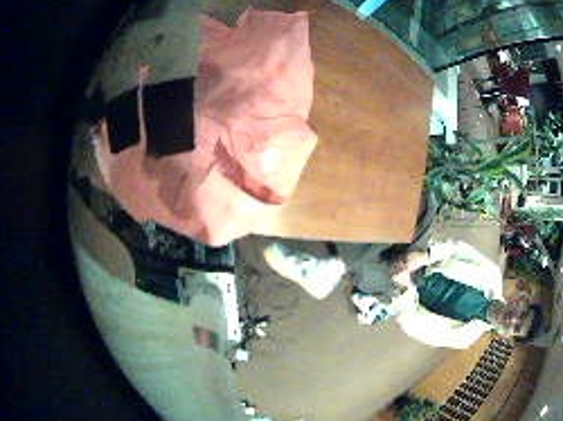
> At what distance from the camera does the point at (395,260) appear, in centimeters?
59.7 cm
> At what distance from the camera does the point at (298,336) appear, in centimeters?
123.0 cm
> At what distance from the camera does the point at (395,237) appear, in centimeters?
38.4 cm
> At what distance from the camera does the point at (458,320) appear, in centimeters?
39.2 cm
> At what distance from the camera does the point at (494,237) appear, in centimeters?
173.5 cm
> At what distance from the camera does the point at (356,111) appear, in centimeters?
31.8 cm
